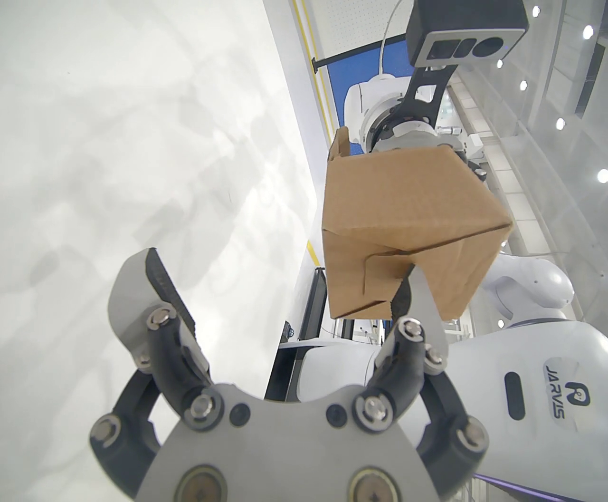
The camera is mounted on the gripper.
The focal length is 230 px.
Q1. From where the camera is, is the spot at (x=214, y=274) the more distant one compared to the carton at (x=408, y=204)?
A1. yep

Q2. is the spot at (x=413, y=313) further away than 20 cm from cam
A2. nope

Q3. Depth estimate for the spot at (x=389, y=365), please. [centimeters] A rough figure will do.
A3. 7 cm

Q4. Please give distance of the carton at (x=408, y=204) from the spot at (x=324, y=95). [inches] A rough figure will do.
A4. 126 in

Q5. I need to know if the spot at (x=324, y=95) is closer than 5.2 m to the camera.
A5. yep

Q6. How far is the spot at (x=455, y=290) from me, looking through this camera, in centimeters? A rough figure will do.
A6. 12 cm

